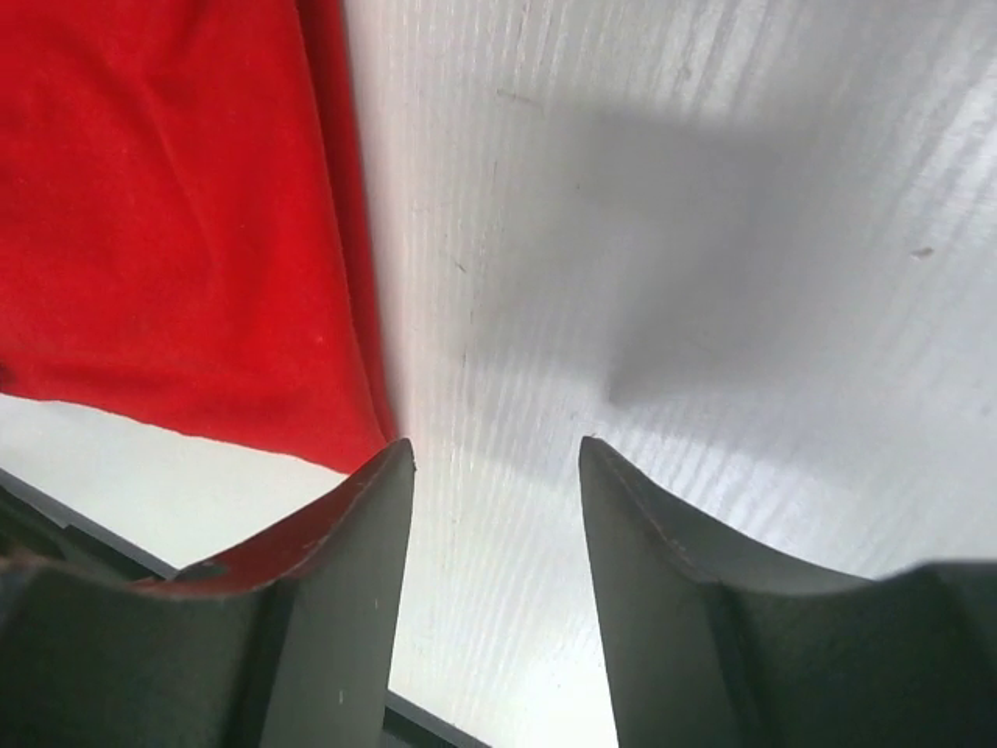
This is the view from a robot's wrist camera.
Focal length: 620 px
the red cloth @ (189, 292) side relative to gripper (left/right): left
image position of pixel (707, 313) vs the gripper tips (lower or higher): higher
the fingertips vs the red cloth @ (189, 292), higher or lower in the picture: lower
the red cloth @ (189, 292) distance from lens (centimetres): 18.2
